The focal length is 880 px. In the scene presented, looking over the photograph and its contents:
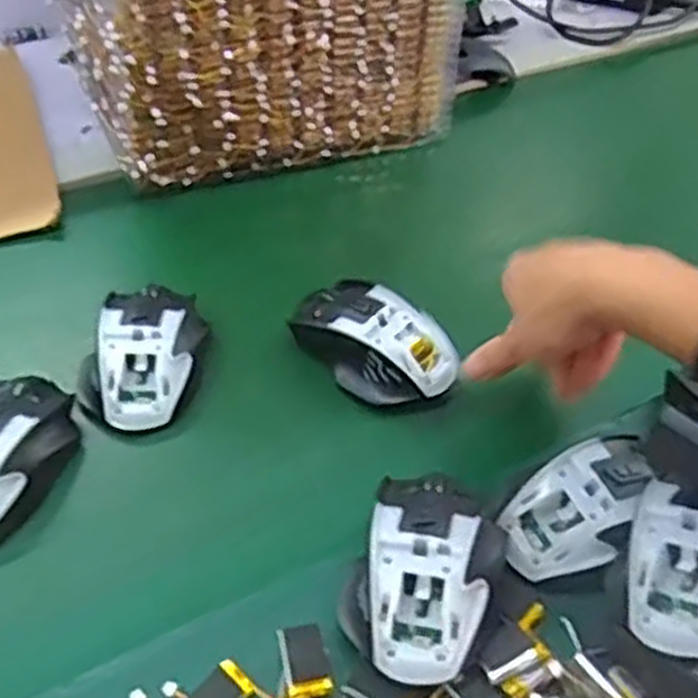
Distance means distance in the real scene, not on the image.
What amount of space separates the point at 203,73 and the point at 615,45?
55.0cm

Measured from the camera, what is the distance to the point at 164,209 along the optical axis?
0.714m

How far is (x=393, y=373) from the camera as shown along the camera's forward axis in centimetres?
55.5

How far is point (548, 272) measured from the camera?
0.466 metres

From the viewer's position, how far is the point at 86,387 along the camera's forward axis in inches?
21.47

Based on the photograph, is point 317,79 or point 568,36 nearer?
point 317,79

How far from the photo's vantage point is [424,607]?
430 mm

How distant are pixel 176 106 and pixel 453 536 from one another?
0.414 metres

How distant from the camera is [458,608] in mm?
423

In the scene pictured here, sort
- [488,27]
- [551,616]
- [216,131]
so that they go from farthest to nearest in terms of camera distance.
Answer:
[488,27] → [216,131] → [551,616]

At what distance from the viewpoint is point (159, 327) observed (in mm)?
560

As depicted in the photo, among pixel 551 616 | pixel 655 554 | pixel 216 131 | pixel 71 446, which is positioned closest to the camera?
pixel 655 554

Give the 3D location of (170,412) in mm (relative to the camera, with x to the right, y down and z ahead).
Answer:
(-110, 38, 544)

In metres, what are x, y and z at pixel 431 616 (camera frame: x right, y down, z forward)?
(0.039, 0.124, 0.428)

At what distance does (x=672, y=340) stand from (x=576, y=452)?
106mm

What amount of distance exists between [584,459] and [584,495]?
0.021 m

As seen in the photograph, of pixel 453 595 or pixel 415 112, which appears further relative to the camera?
pixel 415 112

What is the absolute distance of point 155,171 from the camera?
0.707 metres

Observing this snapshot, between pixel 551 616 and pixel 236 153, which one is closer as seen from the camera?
pixel 551 616

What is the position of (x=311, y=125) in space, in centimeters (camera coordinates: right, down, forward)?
(-3.2, -19.3, 73.8)

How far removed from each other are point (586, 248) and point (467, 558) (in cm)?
17.0

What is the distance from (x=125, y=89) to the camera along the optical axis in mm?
645

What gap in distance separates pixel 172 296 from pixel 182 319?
3.5cm
